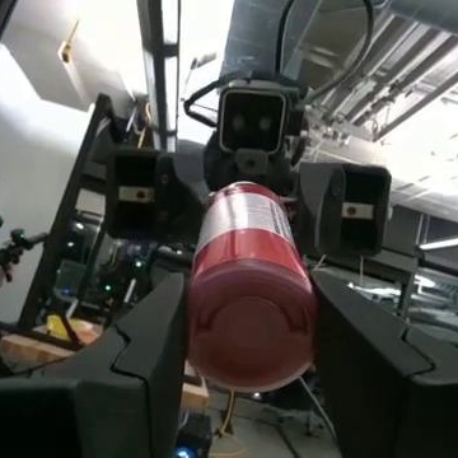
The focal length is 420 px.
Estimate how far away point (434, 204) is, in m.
4.488
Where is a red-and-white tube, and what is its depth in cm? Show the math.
Pixel: (251, 298)
Edges: (190, 286), (311, 286)
Apparent span = 311 - 190 = 121 px
Actual span ~ 2.7 cm
Depth = focal length * actual span / apparent span = 420 * 2.7 / 121 = 9.4 cm
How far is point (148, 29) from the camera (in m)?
2.150
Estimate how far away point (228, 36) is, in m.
2.530
